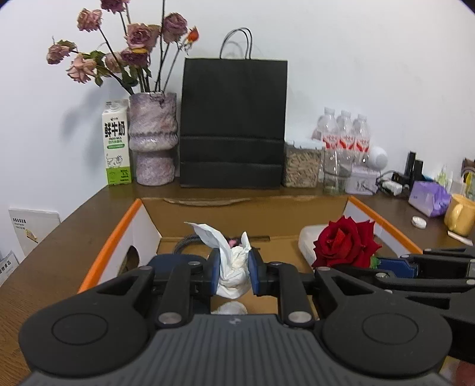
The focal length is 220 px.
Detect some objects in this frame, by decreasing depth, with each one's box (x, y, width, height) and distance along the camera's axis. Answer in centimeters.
1. clear plastic bottle: [337, 110, 19, 40]; 60.2 cm
2. clear plastic bottle: [353, 114, 17, 39]; 60.1 cm
3. clear plastic bottle: [312, 107, 27, 42]; 59.2 cm
4. clear food container: [283, 140, 39, 48]; 55.3 cm
5. milk carton: [102, 99, 30, 86]; 50.1 cm
6. marbled ceramic vase: [129, 93, 49, 93]; 49.1 cm
7. dried pink rose: [104, 52, 22, 21]; 42.8 cm
8. dried pink rose: [120, 48, 28, 19]; 35.6 cm
9. dried pink rose: [162, 13, 26, 30]; 34.9 cm
10. cardboard box: [80, 196, 340, 118]; 33.5 cm
11. dried pink rose: [125, 23, 35, 30]; 32.9 cm
12. dried pink rose: [67, 54, 29, 29]; 32.8 cm
13. red rose: [312, 216, 69, 52]; 15.8 cm

